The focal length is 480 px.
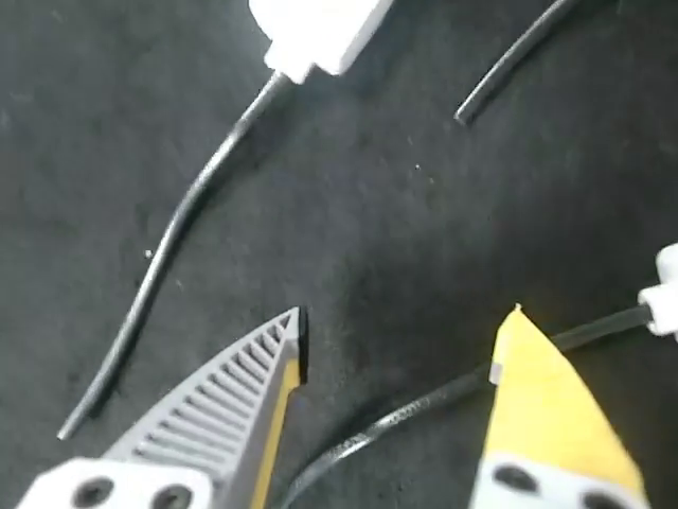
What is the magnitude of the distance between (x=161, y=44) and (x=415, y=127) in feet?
0.287

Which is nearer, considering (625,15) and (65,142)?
(625,15)

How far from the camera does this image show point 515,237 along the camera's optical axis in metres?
0.143

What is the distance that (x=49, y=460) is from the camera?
172 mm

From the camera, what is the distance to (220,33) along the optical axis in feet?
0.511

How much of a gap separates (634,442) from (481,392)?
1.77 inches

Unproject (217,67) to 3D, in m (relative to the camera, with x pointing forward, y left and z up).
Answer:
(0.156, 0.036, 0.058)

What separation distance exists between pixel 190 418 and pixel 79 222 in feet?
0.345

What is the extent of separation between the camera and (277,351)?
109 millimetres

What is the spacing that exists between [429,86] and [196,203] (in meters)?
0.083

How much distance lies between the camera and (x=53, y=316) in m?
0.170

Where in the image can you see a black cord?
(403, 407)

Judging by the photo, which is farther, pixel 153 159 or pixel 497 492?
pixel 153 159

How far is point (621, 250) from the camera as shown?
0.455 ft

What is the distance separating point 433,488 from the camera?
149 millimetres

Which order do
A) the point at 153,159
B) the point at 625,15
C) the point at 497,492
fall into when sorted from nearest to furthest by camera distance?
the point at 497,492
the point at 625,15
the point at 153,159

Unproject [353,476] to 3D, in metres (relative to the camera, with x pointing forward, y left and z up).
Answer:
(0.153, -0.008, -0.072)

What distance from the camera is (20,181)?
0.168 metres
